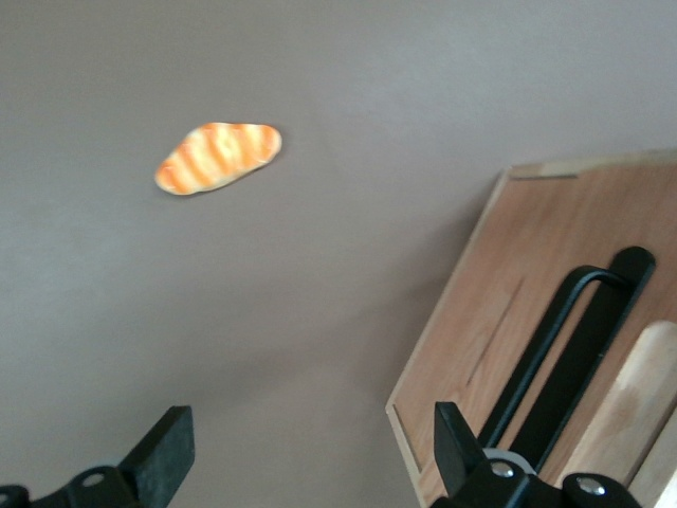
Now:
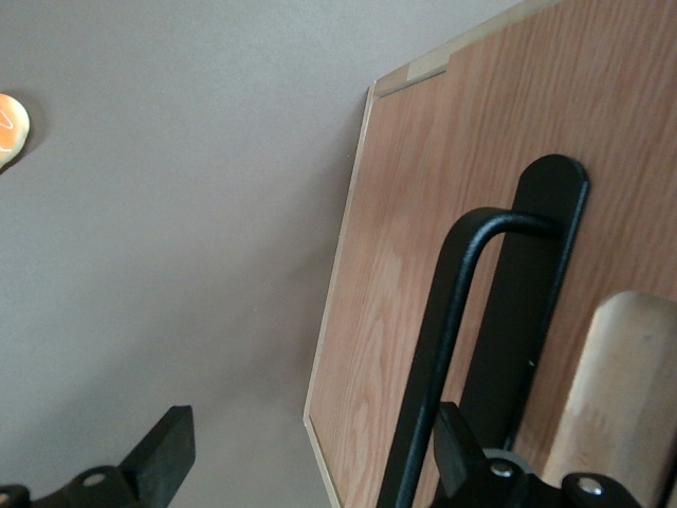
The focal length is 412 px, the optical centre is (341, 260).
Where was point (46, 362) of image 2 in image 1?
[229, 305]
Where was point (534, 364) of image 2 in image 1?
[602, 355]
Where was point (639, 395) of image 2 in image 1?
[659, 378]
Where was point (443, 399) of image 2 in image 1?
[533, 378]
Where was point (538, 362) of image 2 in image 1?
[605, 354]
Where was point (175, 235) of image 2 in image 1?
[339, 241]
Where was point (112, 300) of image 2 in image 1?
[284, 274]
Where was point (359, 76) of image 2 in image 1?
[498, 160]
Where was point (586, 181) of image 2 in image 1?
[652, 263]
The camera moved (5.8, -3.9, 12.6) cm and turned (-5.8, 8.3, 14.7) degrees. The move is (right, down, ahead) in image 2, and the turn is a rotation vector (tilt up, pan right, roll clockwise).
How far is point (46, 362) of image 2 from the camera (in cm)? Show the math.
In image 1: (229, 305)
Lens distortion: small
With the camera's turn undone = (229, 305) rotated by (5.8, -8.3, -14.7) degrees = (175, 300)
Disparity in x = 175 − 46 = 129 px
Pixels from centre = 175 − 341 = -166 px
Depth = (focal length × move right − pixels from centre × move ahead) / disparity = (412 × 5.8 − (-166) × 12.6) / 129 = (2389.6 − (-2091.6)) / 129 = 4481.2 / 129 = 34.7 cm
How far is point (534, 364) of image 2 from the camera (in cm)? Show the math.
In image 1: (602, 355)
Lens distortion: small
With the camera's turn undone = (602, 355) rotated by (5.8, -8.3, -14.7) degrees = (532, 251)
Disparity in y = 251 − 364 = -113 px
Pixels from centre = 251 − 260 = -9 px
Depth = (focal length × move down − pixels from centre × move ahead) / disparity = (412 × (-3.9) − (-9) × 12.6) / (-113) = (-1606.8 − (-113.4)) / (-113) = -1493.4 / (-113) = 13.2 cm
